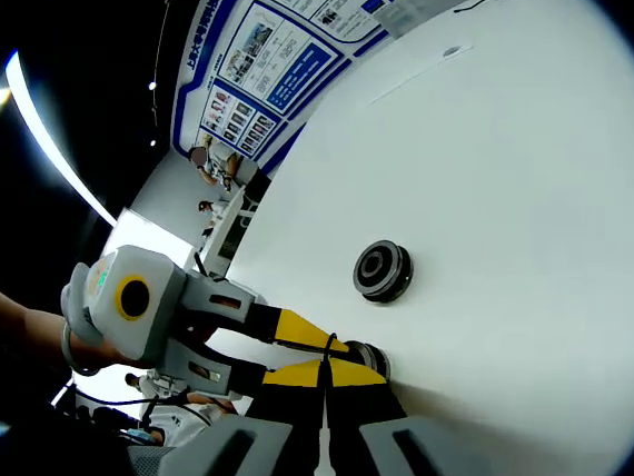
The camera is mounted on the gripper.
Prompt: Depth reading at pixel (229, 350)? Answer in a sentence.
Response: The camera is separated from pixel (229, 350) by 35.3 cm.

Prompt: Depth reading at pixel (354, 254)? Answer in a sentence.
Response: The camera is separated from pixel (354, 254) by 21.6 cm.

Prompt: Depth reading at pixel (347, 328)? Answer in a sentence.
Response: The camera is separated from pixel (347, 328) by 17.3 cm.

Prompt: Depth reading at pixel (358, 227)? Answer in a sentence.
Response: The camera is separated from pixel (358, 227) by 23.4 cm.

